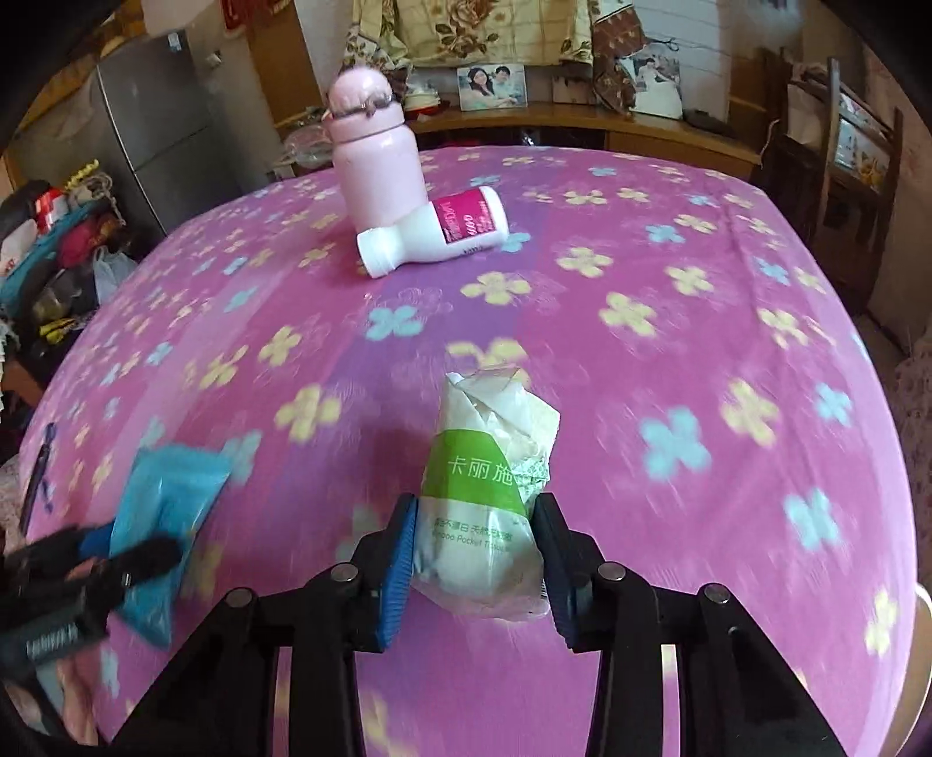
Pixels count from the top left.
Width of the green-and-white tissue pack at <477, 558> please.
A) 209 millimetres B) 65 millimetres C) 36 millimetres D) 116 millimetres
C
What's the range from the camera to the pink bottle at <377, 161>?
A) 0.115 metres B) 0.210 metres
B
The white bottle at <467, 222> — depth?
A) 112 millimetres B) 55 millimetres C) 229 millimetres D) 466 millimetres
C
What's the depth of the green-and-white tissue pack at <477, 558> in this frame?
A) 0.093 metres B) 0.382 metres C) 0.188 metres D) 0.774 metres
A
